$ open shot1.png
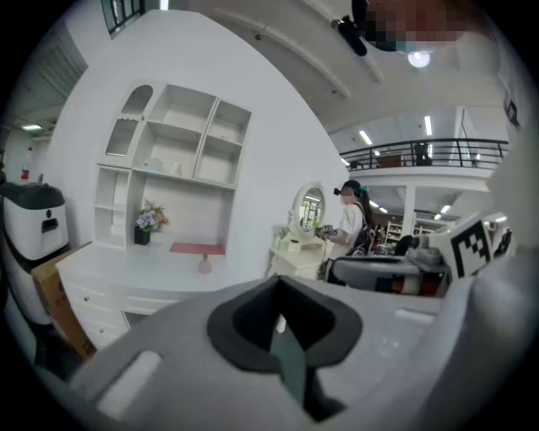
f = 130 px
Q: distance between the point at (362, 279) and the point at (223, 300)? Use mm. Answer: 130 millimetres
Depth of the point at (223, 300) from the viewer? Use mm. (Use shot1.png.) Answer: 65 millimetres
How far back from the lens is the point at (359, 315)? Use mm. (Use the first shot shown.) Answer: 45 millimetres
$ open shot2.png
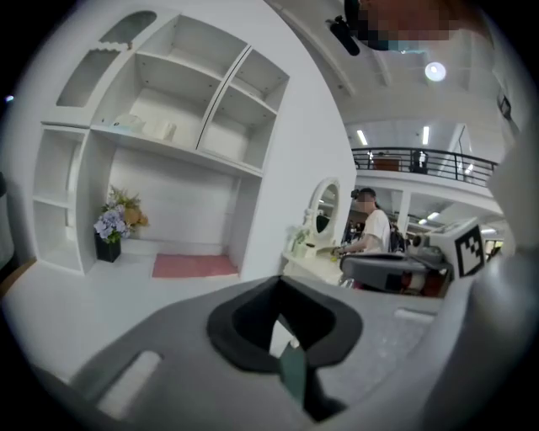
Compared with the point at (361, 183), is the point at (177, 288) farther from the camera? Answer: no
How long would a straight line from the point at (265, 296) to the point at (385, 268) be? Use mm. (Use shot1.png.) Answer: 118 millimetres
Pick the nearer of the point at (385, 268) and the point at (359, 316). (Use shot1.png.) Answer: the point at (359, 316)
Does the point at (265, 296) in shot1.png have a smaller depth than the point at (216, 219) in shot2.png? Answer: yes
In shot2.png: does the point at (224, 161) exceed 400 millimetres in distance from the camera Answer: yes
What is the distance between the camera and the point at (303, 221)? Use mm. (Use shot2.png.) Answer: 1171 millimetres
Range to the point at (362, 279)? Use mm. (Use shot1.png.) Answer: 107 millimetres
